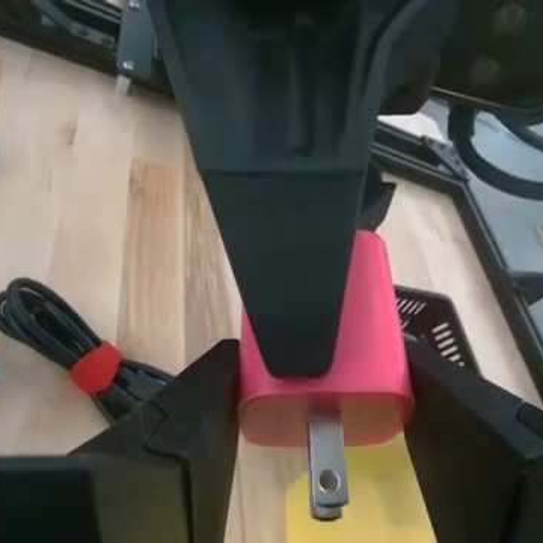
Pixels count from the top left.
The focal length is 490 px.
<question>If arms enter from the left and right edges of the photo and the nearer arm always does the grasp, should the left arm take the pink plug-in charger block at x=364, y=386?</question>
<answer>no</answer>
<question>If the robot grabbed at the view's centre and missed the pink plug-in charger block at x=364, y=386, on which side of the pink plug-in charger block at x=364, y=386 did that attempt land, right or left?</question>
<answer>left</answer>
